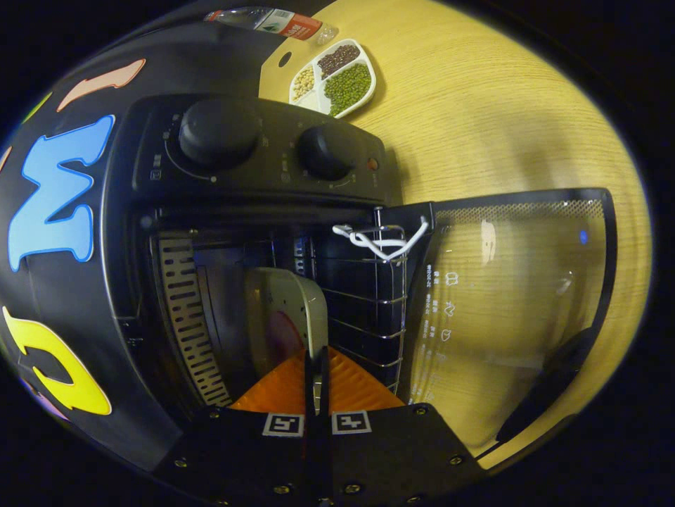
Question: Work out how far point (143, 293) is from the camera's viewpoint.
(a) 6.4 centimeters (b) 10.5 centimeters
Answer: (a) 6.4 centimeters

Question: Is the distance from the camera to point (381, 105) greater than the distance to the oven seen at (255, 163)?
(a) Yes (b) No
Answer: (a) Yes

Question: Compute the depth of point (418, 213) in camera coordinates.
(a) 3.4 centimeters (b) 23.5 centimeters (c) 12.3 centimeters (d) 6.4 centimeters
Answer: (c) 12.3 centimeters

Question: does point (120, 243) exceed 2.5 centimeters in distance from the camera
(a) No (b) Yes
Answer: (b) Yes

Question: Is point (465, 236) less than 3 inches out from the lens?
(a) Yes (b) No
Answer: (b) No

